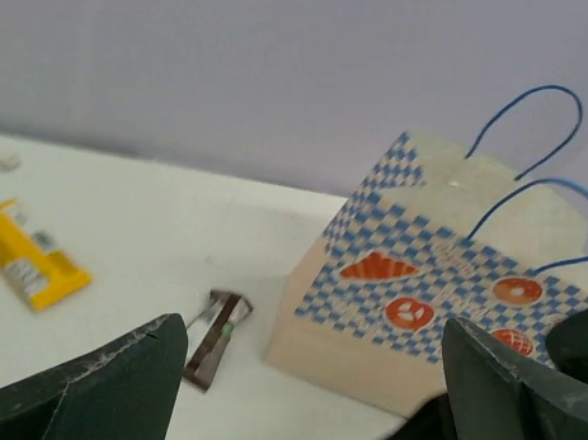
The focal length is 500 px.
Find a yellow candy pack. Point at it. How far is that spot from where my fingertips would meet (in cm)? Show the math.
Where the fingertips would meet: at (311, 327), depth ≈ 14.9 cm
Yellow candy pack: at (18, 246), depth ≈ 52.6 cm
Forward = object depth - fingertip depth = 52.6 - 14.9 = 37.7 cm
Right of the fingertips ≈ -32.6 cm
Down from the fingertips ≈ -4.3 cm
Total distance = √(forward² + right² + down²) = √(37.7² + (-32.6)² + (-4.3)²) = 50.0 cm
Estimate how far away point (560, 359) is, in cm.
29.2
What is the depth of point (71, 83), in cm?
60.4
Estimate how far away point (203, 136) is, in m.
0.714
